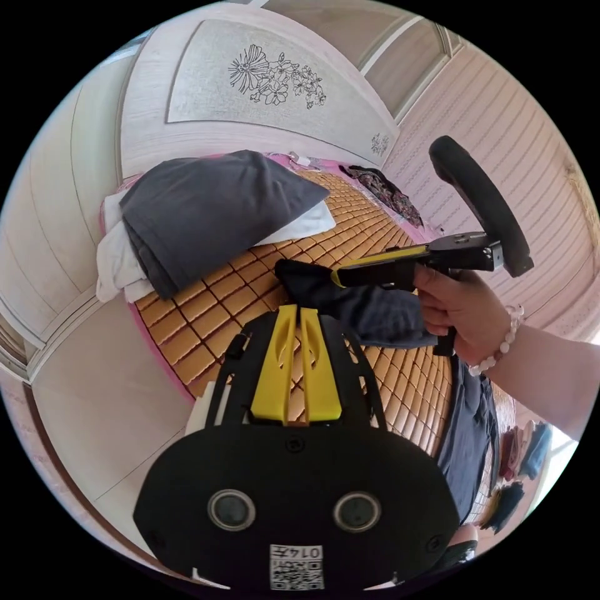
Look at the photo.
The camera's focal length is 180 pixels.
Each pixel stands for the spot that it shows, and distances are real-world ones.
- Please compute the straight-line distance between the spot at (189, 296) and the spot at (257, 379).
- 16.1 centimetres
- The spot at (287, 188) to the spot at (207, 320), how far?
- 26.3 centimetres
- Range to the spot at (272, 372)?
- 7.4 centimetres
